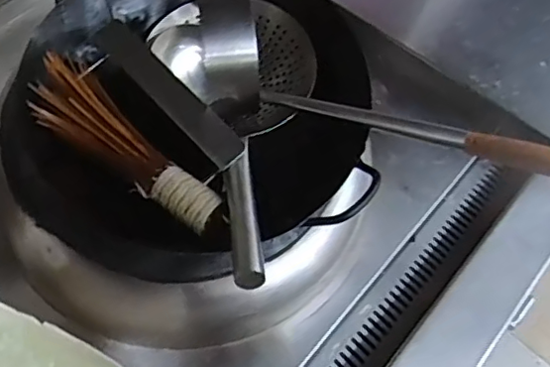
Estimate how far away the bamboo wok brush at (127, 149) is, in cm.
69.8
